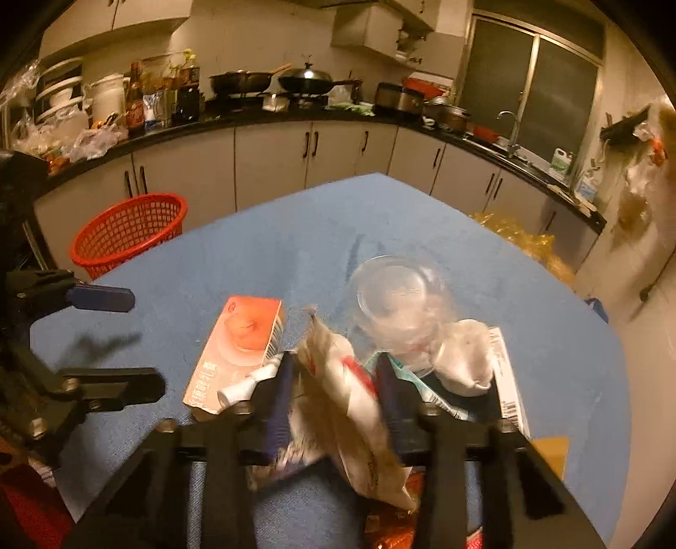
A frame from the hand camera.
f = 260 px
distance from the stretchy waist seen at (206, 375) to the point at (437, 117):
Not visible
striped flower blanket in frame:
No
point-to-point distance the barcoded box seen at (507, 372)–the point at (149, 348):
29.3cm
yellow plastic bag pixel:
(524, 241)
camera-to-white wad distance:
16.4cm
